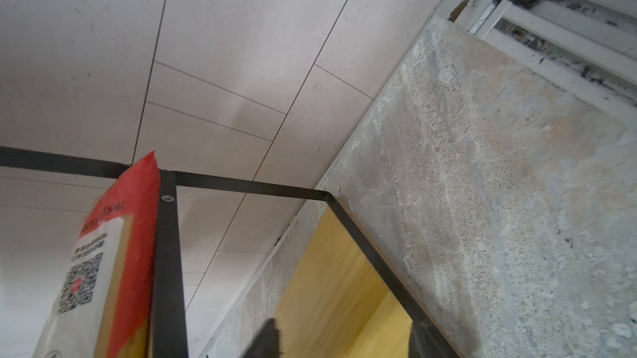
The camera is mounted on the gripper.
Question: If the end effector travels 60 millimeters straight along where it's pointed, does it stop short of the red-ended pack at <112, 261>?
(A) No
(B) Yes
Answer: (A)

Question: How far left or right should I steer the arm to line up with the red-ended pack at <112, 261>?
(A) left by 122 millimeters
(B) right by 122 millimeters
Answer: (A)

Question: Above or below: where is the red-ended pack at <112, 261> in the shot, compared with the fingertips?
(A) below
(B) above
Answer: (B)

